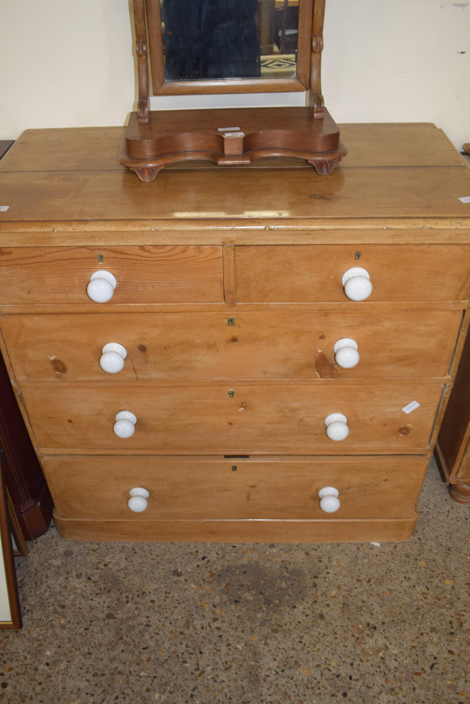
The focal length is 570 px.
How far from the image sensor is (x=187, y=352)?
1.41 meters

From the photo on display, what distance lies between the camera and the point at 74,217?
1.22m

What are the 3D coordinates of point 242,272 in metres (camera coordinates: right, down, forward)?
(0.02, -0.18, 1.28)

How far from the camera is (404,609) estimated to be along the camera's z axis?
168 cm

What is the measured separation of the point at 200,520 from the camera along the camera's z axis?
1778 mm

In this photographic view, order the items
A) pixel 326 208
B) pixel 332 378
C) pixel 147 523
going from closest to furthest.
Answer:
pixel 326 208 → pixel 332 378 → pixel 147 523

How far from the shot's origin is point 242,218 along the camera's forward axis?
120cm

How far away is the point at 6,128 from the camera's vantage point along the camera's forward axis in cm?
169

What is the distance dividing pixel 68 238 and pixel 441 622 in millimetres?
1446

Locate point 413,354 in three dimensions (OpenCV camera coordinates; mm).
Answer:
(437, 5, 1413)

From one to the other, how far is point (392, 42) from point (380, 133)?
0.25 meters

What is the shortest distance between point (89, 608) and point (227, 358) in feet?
2.89

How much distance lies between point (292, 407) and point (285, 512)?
1.36 ft

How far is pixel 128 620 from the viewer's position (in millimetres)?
1659

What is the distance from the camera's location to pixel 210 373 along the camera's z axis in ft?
4.77

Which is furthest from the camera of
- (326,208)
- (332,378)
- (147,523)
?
(147,523)

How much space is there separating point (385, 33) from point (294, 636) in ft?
5.54

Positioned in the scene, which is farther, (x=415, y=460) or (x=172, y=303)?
(x=415, y=460)

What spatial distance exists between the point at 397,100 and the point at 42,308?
3.84 feet

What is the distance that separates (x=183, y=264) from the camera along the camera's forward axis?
4.16 ft

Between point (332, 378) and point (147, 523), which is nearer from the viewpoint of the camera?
point (332, 378)

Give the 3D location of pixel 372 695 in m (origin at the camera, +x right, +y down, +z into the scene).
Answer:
(0.35, 0.89, 1.50)
